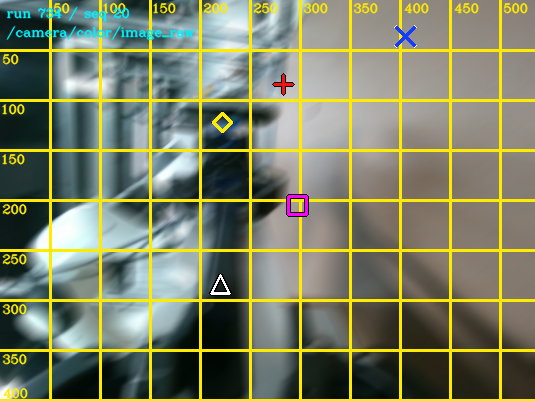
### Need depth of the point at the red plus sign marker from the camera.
1189 mm.

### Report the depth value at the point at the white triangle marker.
153 mm.

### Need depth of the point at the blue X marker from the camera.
317 mm.

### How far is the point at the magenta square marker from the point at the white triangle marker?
605 mm.

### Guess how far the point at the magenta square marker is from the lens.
750 mm.

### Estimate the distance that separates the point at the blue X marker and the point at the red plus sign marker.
917 mm.

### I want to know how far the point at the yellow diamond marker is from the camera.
345 mm.

